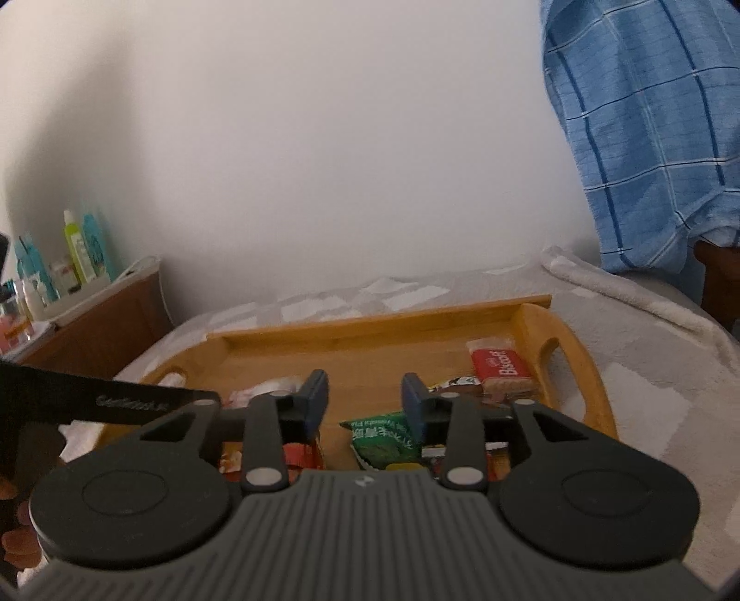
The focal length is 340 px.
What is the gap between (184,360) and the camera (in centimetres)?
32.4

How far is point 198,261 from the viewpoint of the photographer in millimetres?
667

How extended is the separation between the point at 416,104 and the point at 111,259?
2.642 ft

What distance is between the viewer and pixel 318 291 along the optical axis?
0.63 metres

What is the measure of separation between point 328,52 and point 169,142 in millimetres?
375

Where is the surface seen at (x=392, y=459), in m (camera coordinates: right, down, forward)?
(0.014, 0.085, 0.161)

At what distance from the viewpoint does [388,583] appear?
33 millimetres

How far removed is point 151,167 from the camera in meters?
0.61

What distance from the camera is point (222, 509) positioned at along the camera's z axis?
0.04m

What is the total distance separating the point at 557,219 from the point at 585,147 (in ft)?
0.45

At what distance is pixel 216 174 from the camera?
586 mm

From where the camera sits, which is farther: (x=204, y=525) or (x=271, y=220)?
(x=271, y=220)

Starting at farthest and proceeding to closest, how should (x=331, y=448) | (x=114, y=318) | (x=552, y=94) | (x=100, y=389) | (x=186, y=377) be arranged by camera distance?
(x=114, y=318) → (x=552, y=94) → (x=186, y=377) → (x=331, y=448) → (x=100, y=389)

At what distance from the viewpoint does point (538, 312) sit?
0.825ft

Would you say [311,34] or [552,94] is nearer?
[552,94]

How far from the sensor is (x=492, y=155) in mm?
469

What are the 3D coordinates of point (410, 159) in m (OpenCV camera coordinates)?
(0.068, -0.208, 0.505)

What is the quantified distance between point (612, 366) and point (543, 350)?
2.65 inches

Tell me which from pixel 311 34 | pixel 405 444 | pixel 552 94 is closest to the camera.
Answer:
pixel 405 444

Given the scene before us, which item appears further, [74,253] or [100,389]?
[74,253]

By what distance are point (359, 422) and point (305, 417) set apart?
0.10m

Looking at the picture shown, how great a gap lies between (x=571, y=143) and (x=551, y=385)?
36.9 cm

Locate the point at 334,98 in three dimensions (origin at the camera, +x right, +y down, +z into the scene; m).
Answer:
(-0.051, -0.314, 0.490)
